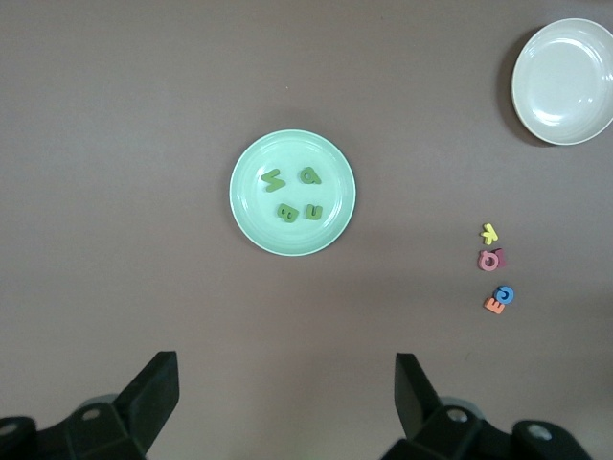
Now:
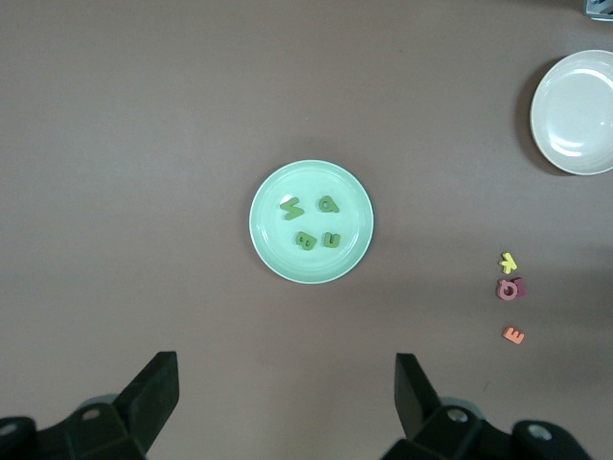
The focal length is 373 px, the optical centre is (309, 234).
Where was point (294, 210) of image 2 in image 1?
[275, 182]
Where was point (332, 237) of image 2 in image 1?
[314, 209]
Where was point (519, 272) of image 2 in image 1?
[500, 243]
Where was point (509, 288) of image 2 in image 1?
[490, 259]
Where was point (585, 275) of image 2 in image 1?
[564, 245]
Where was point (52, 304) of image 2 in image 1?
[25, 281]
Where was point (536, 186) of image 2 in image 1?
[517, 157]
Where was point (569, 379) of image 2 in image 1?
[547, 348]
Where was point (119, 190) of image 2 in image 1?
[93, 162]
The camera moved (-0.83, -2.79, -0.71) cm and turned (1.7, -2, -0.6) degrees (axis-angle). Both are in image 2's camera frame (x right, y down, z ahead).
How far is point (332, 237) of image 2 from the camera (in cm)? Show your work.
In image 1: (314, 209)
Lens distortion: small
Without the rotation = (314, 209) rotated by (-1.7, 2, 0.6) degrees = (327, 220)
Parallax in y = 220 - 237 = -17 px
Pixels from centre = 220 - 234 = -14 px
Depth = (focal length × move down - pixels from centre × move ahead) / parallax = (373 × (-2.79) - (-14) × (-0.71)) / (-17) = (-1040.67 - 9.94) / (-17) = -1050.61 / (-17) = 61.8 cm
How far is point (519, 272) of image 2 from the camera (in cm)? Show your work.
In image 1: (500, 243)
Lens distortion: small
Without the rotation = (500, 243) rotated by (-1.7, 2, 0.6) degrees = (517, 256)
Parallax in y = 256 - 272 = -16 px
Pixels from centre = 256 - 234 = 22 px
Depth = (focal length × move down - pixels from centre × move ahead) / parallax = (373 × (-2.79) - 22 × (-0.71)) / (-16) = (-1040.67 - (-15.62)) / (-16) = -1025.05 / (-16) = 64.1 cm
